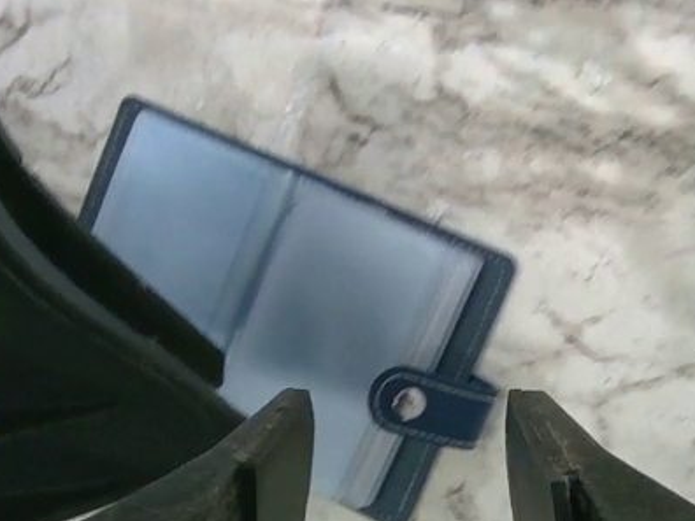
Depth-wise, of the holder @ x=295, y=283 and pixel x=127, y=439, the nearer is pixel x=127, y=439.
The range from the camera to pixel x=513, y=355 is 25 cm.
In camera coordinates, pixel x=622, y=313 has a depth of 24 cm.
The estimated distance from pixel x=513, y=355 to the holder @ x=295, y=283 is 8 cm.
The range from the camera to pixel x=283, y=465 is 12 cm.
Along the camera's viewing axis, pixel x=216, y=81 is 29 cm out.
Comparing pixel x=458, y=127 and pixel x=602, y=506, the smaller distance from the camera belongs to pixel x=602, y=506.
